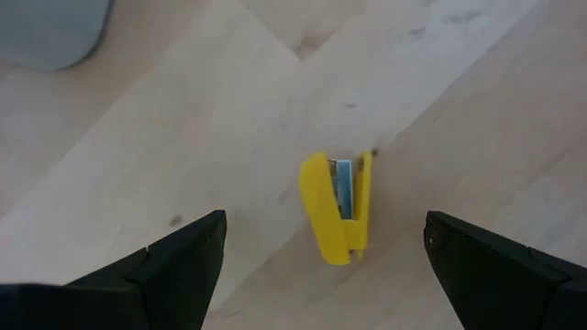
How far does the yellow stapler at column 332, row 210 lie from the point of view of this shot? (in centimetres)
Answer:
around 9.9cm
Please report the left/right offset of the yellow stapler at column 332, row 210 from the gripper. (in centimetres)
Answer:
0.2cm to the right
